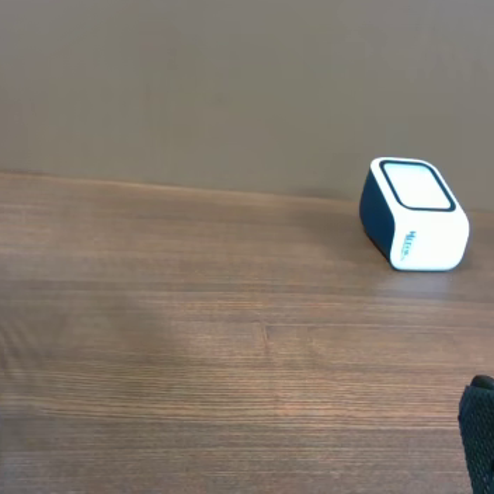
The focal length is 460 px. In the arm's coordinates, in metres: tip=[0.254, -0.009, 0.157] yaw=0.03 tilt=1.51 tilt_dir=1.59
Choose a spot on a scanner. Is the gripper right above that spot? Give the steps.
Scanner: pixel (414, 215)
Going straight down, the gripper lands: below the image
Error right in the image ~ 0.208 m
Error up in the image ~ 0.362 m
Image right, in the arm's axes = (cos(yaw), sin(yaw)) = (cos(0.03), sin(0.03)) = (1.000, 0.030)
Image up, in the arm's axes = (-sin(yaw), cos(yaw)) = (-0.030, 1.000)
Move = error right * image right + error up * image up = 0.208 * (1.000, 0.030) + 0.362 * (-0.030, 1.000) = (0.197, 0.368) m
New position = tip + move = (0.254, -0.009) + (0.197, 0.368) = (0.451, 0.359) m
Distance to move = sqrt(0.197**2 + 0.368**2) = 0.417 m
Lined up (within 0.02 m)? 0.417 >= 0.02, so no
